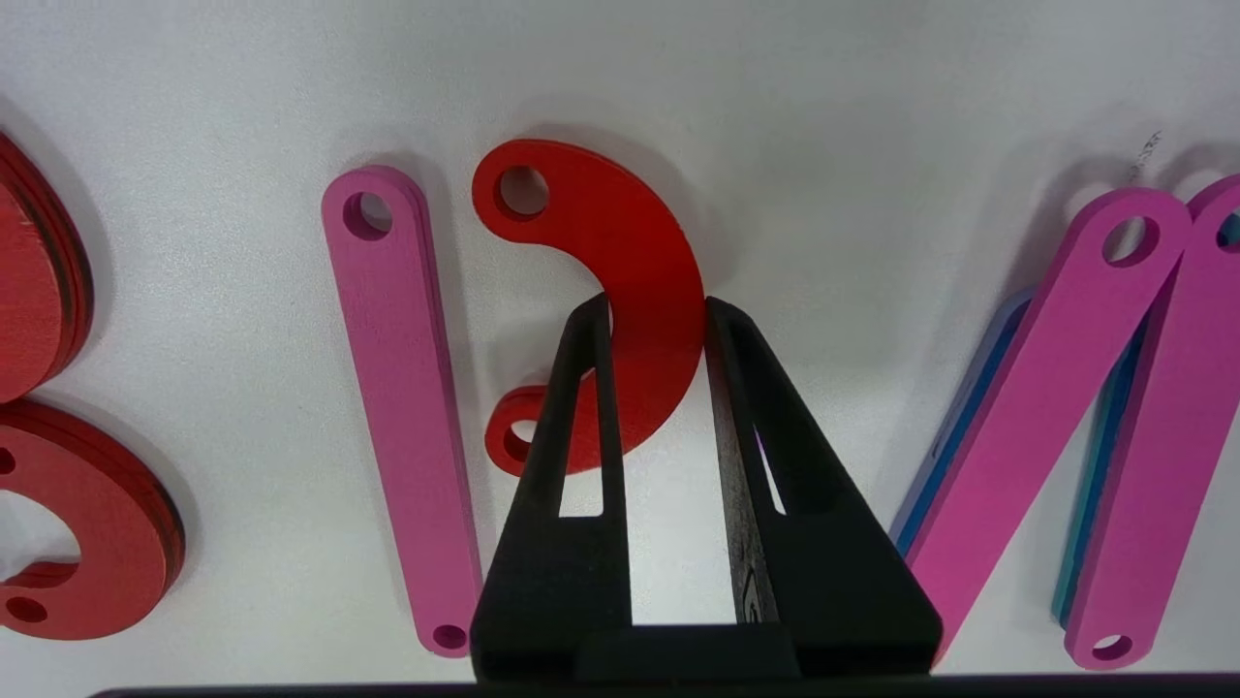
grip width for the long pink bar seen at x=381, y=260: 2 centimetres
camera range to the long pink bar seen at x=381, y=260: 12 centimetres
